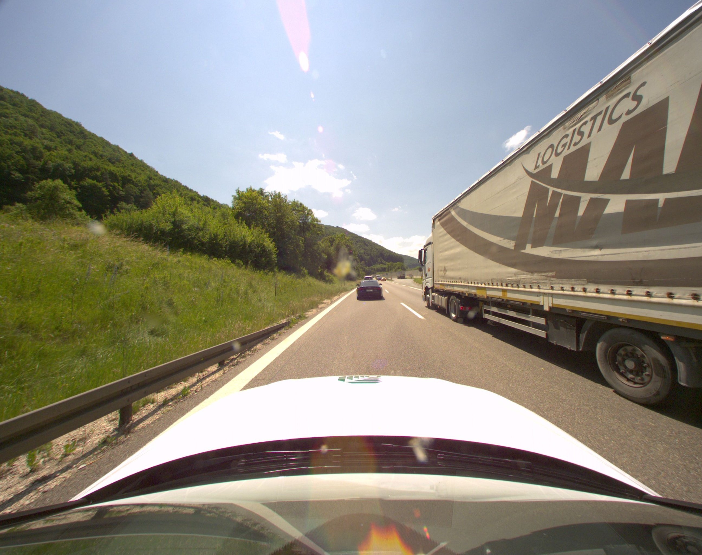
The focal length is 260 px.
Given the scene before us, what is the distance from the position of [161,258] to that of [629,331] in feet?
51.8

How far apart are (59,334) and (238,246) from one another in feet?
72.1

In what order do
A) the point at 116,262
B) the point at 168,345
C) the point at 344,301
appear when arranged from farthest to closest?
the point at 344,301, the point at 116,262, the point at 168,345

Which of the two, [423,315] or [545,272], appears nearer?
[545,272]

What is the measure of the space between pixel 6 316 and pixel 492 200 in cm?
1018

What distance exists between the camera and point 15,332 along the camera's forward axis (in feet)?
15.9

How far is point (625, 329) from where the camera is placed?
3458 millimetres

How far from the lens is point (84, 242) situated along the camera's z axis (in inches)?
384

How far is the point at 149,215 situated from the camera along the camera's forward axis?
20.4 meters

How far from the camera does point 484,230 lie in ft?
21.6

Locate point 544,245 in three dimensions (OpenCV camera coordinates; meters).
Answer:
(3.21, -0.52, 4.47)

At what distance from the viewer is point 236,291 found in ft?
46.2

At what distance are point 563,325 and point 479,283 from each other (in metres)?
2.76

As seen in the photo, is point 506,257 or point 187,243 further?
point 187,243

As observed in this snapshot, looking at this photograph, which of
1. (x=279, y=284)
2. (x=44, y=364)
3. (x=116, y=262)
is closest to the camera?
(x=44, y=364)

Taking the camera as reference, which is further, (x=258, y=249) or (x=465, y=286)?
(x=258, y=249)

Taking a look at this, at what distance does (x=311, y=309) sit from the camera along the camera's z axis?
14233 mm

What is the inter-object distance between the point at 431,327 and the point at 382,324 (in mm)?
1603

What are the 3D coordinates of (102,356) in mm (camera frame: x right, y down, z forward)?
(-5022, 1576, 5196)

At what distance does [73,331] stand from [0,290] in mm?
1351

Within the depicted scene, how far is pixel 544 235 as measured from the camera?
176 inches

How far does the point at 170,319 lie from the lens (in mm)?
7783

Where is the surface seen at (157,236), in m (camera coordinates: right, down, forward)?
(-15.12, -2.98, 19.99)
